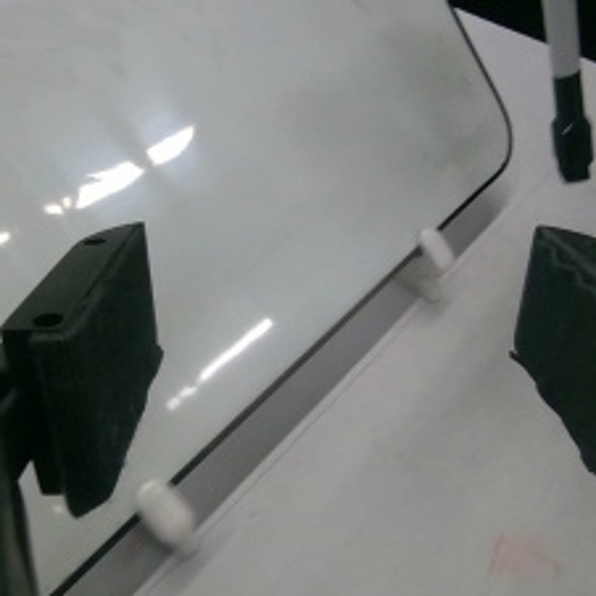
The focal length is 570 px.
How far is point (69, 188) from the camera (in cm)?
18.9
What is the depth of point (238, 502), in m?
0.22
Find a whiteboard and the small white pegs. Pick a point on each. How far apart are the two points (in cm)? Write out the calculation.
Whiteboard: pixel (72, 146), depth ≈ 19.1 cm
Small white pegs: pixel (164, 512), depth ≈ 18.5 cm
Gap in the image plane ≈ 12.5 cm
Depth gap = 19.1 − 18.5 = 0.6 cm
Distance = √(gap in the image plane² + depth gap²) = √(12.5² + 0.6²) = 12.5 cm
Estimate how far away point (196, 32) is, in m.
0.22
